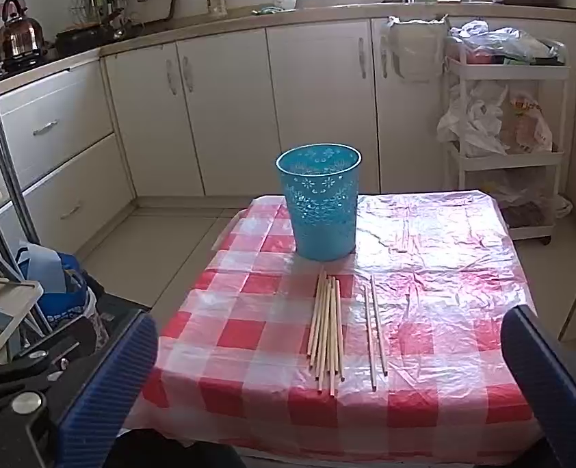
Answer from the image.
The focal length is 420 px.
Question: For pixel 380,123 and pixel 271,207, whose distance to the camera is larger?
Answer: pixel 380,123

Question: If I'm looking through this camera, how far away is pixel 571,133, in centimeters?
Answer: ~123 cm

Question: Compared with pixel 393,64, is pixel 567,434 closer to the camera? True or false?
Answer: true

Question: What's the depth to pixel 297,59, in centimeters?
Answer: ~140 cm

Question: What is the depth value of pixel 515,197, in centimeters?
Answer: ~124 cm

